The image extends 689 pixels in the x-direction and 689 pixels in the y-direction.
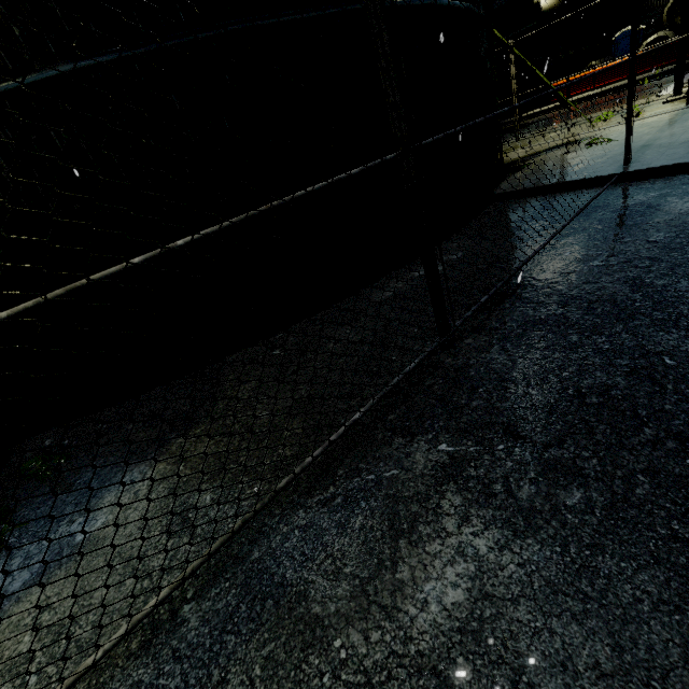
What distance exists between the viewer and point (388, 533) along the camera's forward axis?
65.5 inches

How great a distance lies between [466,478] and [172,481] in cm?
204

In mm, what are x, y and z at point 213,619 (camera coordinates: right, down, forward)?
(-600, 1261, 1579)

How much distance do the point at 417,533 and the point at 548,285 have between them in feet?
8.62

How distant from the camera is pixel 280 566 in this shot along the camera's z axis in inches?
66.7

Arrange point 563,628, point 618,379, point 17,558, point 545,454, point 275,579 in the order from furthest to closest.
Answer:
point 17,558, point 618,379, point 545,454, point 275,579, point 563,628

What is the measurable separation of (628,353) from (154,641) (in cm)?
301

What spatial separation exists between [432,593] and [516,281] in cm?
298

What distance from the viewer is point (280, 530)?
73.7 inches

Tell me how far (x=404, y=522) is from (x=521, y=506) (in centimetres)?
54

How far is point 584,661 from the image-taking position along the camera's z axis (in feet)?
3.69

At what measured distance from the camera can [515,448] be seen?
6.04 feet

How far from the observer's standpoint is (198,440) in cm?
285

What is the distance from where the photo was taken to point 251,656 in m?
1.41

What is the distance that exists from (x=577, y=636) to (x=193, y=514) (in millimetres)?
2014

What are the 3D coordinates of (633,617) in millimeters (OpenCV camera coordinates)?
(996, 940, 1187)

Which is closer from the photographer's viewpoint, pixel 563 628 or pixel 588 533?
pixel 563 628

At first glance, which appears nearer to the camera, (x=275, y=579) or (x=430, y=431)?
(x=275, y=579)

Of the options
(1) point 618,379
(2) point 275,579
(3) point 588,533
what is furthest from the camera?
(1) point 618,379

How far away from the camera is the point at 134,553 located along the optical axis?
2.05m

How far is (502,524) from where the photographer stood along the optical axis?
5.03 ft

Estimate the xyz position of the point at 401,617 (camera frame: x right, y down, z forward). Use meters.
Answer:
(0.22, 1.08, 1.36)

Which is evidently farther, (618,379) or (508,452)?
(618,379)
